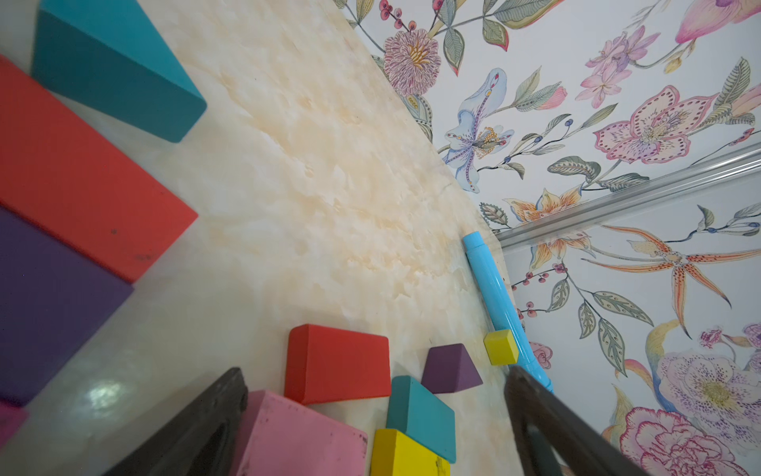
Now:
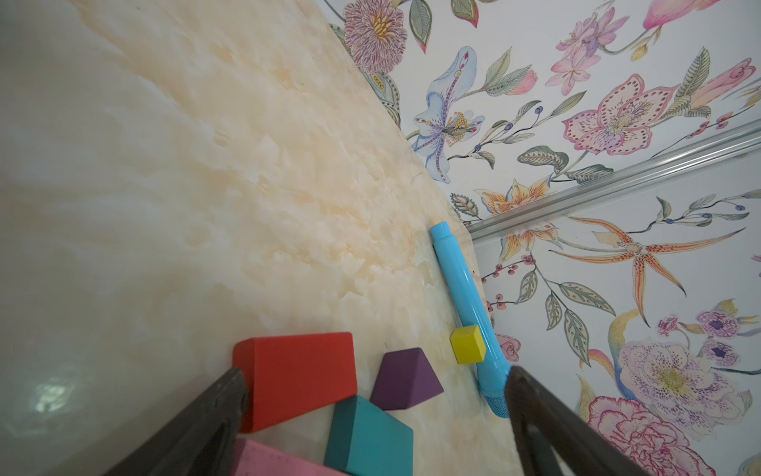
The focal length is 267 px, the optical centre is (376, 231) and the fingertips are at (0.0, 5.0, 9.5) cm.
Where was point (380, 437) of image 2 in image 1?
[430, 414]
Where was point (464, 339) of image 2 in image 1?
[497, 342]
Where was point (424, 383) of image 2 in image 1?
[467, 374]
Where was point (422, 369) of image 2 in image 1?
[465, 361]
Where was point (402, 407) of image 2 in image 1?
[449, 390]
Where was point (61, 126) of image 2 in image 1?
[226, 174]
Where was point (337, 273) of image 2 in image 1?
[391, 277]
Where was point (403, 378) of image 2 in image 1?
[448, 368]
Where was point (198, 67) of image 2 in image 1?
[291, 116]
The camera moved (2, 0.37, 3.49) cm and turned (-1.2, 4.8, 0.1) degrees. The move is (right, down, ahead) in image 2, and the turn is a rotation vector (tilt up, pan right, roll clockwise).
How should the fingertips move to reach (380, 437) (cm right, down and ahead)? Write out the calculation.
In image 1: (430, 414)
Lens distortion: small
With the camera's turn undone = (430, 414) rotated by (1.2, -4.8, -0.1) degrees = (407, 403)
Disparity in y = 403 - 437 = -34 px
Pixels from centre = 403 - 231 = 172 px
Depth = (focal length * move down - pixels from centre * move ahead) / disparity = (267 * 0.37 - 172 * 3.49) / (-34) = (98.79 - 600.28) / (-34) = -501.49 / (-34) = 14.7 cm
Right of the camera: about 0.2 cm
Down from the camera: about 10.6 cm
From the fingertips = (right, down, depth) - fingertips = (0.2, 10.6, 14.7) - (0.0, 5.0, 9.5) = (0.2, 5.6, 5.2) cm
Between the fingers? no
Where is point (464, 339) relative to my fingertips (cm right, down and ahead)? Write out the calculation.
In image 1: (497, 342)
Lens distortion: small
With the camera's turn undone = (497, 342) rotated by (1.2, -4.8, -0.1) degrees = (470, 332)
Disparity in y = 332 - 339 = -7 px, too small to triangulate
Depth: about 30.3 cm
Right of the camera: about 10.0 cm
Down from the camera: about 11.5 cm
From the fingertips = (right, down, depth) - fingertips = (10.0, 11.5, 30.3) - (0.0, 5.0, 9.5) = (10.0, 6.5, 20.8) cm
Between the fingers? no
